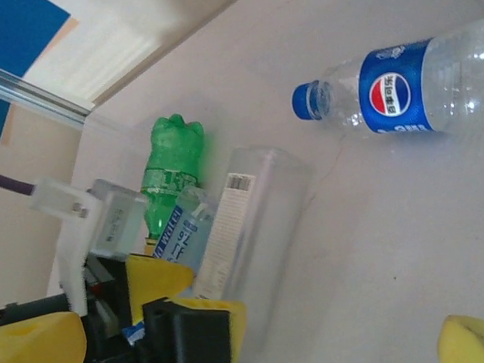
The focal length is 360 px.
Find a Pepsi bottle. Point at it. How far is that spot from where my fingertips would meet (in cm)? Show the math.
Where the fingertips would meet: at (261, 332), depth ~ 9.4 cm
Pepsi bottle: at (454, 80), depth ~ 19.9 cm
Forward = object depth - fingertip depth = 19.9 - 9.4 = 10.5 cm
Right of the fingertips ~ 10.9 cm
Down from the fingertips ~ -10.2 cm
Total distance = sqrt(forward**2 + right**2 + down**2) = sqrt(10.5**2 + 10.9**2 + (-10.2)**2) = 18.3 cm
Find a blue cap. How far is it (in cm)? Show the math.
Location: (304, 101)
Edge pixels: (304, 84), (307, 119)
Span in the image = sqrt((307 - 304)**2 + (119 - 84)**2) = 35 px
True span ~ 2.7 cm
Depth = focal length * true span / span in the image = 360 * 2.7 / 35 = 27.8 cm
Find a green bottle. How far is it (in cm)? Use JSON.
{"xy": [172, 169], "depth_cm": 38.9}
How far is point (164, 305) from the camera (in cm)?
20.3
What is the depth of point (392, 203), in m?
0.258
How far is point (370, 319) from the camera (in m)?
0.247
